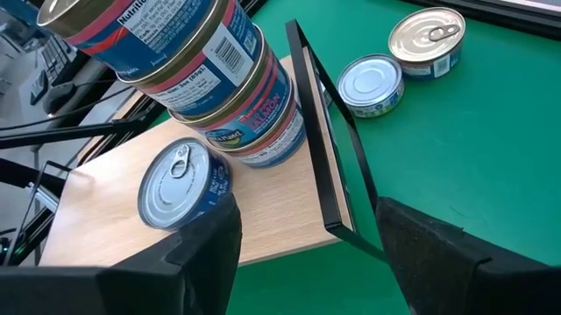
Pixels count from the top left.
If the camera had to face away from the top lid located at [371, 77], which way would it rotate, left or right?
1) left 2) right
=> 1
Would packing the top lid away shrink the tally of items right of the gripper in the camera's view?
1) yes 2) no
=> 1
